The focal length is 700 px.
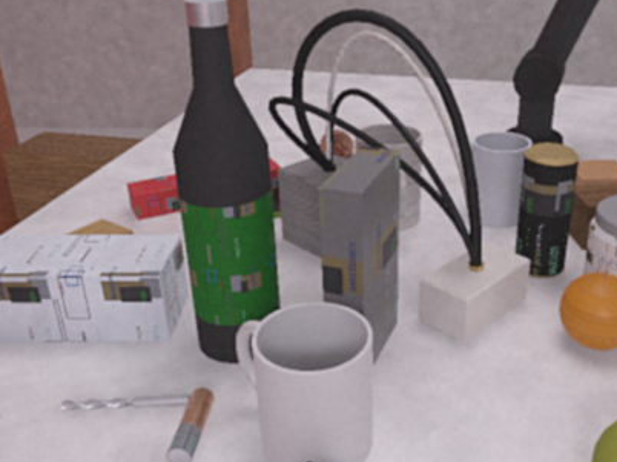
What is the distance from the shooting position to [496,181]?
0.793 m

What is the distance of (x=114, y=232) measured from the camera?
0.778 meters

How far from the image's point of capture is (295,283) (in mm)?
732

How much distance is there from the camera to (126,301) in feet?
2.090

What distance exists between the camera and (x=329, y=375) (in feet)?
1.486

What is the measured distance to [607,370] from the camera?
0.580 metres

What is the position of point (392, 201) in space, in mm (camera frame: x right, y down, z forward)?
(70, -24, 580)

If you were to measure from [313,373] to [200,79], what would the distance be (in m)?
0.234

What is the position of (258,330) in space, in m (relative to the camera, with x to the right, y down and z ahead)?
(-0.034, 0.070, 0.496)

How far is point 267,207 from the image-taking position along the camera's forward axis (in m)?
0.575

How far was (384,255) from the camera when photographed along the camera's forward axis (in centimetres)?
58.3

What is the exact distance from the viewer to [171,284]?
0.657m

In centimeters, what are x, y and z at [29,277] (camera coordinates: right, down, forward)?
(-24.1, 4.0, 63.2)
